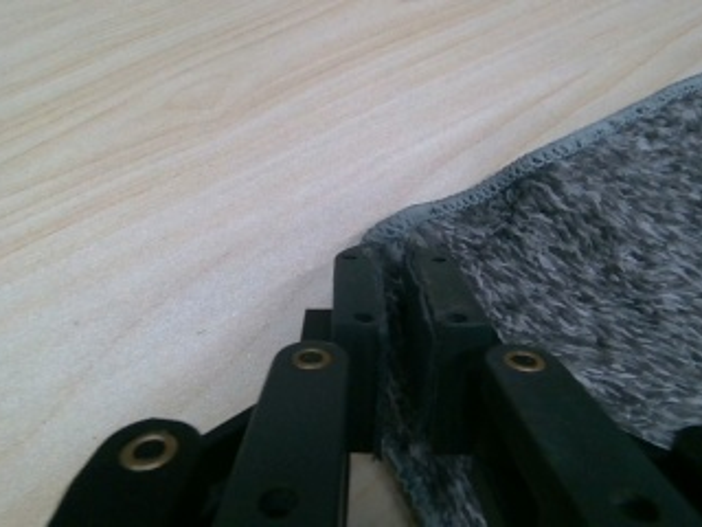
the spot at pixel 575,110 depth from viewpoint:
14.4 cm
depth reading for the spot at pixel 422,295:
8.5 cm
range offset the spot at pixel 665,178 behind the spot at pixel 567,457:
6.7 cm
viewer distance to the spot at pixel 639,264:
10.6 cm
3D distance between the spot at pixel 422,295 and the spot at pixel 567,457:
3.7 cm
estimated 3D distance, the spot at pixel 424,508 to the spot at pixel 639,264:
7.1 cm
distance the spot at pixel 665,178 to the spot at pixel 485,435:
9.0 cm
